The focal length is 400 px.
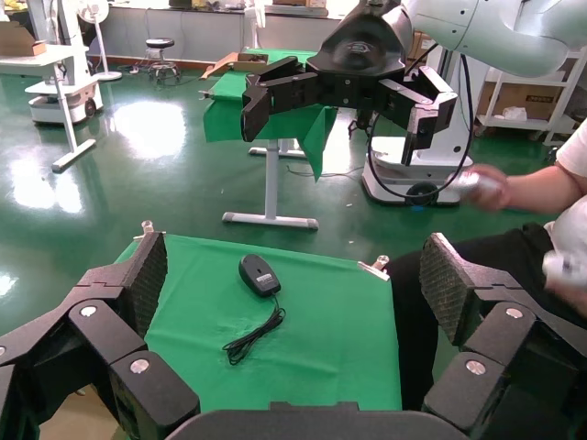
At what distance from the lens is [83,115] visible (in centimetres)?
347.2

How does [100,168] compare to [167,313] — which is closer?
[167,313]

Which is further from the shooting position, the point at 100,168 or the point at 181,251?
the point at 100,168

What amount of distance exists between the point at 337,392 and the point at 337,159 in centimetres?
249.4

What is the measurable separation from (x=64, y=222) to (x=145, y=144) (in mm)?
1129

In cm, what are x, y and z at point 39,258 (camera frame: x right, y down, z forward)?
(-126.4, 19.4, 190.4)

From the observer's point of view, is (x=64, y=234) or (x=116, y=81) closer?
(x=64, y=234)

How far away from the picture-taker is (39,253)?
1.94m

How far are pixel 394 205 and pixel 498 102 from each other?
172.5 centimetres

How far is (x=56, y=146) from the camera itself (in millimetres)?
2990

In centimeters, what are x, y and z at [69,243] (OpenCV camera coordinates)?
(-117.8, 12.2, 202.1)

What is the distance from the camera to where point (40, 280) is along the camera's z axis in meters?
1.79

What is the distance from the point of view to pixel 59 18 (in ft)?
11.23

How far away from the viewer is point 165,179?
265.5 centimetres

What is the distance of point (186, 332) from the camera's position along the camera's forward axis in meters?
0.68

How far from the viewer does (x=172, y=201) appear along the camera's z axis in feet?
7.95

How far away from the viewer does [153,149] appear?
3033mm

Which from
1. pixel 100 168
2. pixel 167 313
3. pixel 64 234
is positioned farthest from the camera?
pixel 100 168

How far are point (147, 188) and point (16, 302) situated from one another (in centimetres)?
108.3

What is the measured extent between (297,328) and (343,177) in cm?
211.2

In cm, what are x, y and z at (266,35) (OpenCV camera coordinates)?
(-32.1, -216.7, 467.5)

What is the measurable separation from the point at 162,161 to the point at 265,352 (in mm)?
2483

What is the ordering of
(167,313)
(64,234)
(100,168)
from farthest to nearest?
(100,168) → (64,234) → (167,313)
